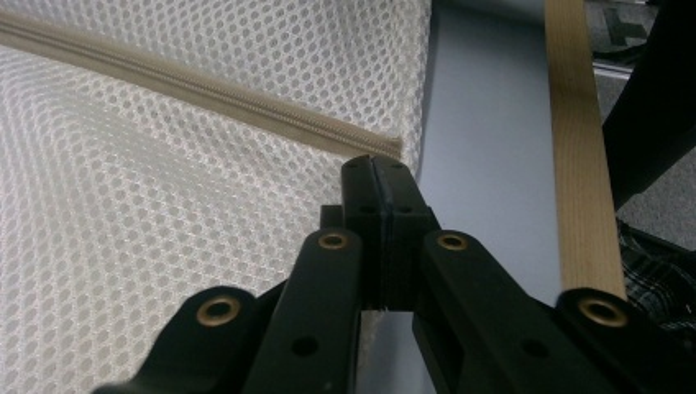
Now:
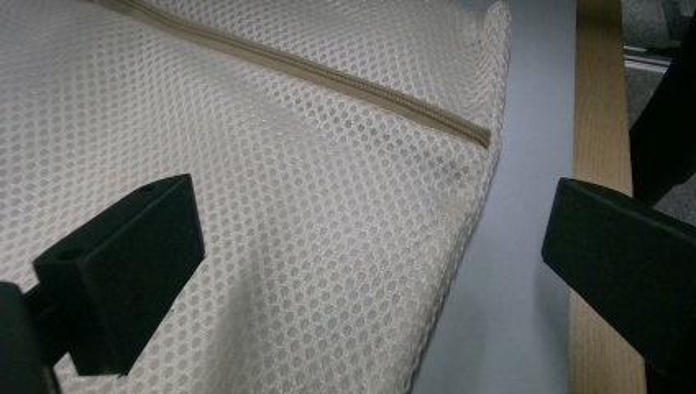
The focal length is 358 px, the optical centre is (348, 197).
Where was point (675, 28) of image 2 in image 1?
[616, 34]
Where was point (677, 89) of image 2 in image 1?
[636, 102]
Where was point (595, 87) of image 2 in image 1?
[568, 112]
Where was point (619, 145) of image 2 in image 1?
[599, 179]
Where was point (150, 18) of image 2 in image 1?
[24, 36]
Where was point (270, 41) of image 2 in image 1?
[186, 67]
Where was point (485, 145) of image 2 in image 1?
moved
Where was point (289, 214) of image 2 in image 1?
moved
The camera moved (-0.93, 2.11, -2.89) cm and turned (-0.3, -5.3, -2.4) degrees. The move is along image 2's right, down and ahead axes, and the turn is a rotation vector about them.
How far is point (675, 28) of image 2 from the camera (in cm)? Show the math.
Same point in image 1: (616, 34)
Lens distortion: small
Corrected for the turn = (616, 34) rotated by (0.3, 5.3, 2.4) degrees = (680, 32)
Shift in x = 680 - 675 = 5 px, too small to triangulate
Depth by eye ~ 110.8 cm
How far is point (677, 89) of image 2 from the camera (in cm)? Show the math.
Same point in image 1: (636, 102)
Lens distortion: small
Corrected for the turn = (636, 102) rotated by (0.3, 5.3, 2.4) degrees = (700, 106)
Shift in x = 700 - 677 = 23 px
Pixels from centre = 700 - 348 = 352 px
Depth = (focal length * move right - pixels from centre * move ahead) / shift = (358 * (-0.93) - 352 * (-2.89)) / 23 = (-332.94 - (-1017.28)) / 23 = 684.34 / 23 = 29.8 cm
